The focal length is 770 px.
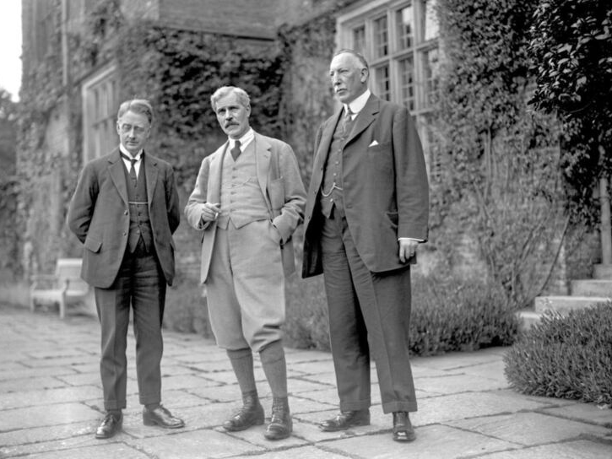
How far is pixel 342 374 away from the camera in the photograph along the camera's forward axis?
3757 mm

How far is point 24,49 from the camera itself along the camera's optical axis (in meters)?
15.3

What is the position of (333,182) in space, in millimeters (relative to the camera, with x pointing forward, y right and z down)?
(3763, 132, -230)

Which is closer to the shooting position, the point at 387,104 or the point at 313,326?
the point at 387,104

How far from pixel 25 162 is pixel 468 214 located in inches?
414

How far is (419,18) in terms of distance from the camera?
832cm

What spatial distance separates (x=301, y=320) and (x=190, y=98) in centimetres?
446

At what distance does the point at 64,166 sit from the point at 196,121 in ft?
14.2

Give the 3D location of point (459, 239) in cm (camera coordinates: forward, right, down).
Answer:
(772, 154, 10)

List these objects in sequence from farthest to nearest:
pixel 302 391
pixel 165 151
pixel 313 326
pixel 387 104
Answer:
pixel 165 151, pixel 313 326, pixel 302 391, pixel 387 104

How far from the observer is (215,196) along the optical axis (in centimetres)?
391

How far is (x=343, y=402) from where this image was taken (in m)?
3.74

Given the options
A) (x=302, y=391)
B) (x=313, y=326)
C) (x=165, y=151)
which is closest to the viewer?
(x=302, y=391)

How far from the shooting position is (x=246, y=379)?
3820mm

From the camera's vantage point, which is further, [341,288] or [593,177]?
[593,177]

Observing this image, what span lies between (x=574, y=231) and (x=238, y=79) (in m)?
5.17

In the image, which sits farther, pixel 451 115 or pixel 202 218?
pixel 451 115

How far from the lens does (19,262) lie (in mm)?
15531

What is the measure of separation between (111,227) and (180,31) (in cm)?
679

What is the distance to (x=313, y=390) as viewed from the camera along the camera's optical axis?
16.0 ft

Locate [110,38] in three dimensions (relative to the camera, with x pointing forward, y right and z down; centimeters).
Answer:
(1159, -296, -289)

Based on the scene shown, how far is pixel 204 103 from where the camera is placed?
403 inches

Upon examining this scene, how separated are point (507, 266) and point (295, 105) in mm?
4161
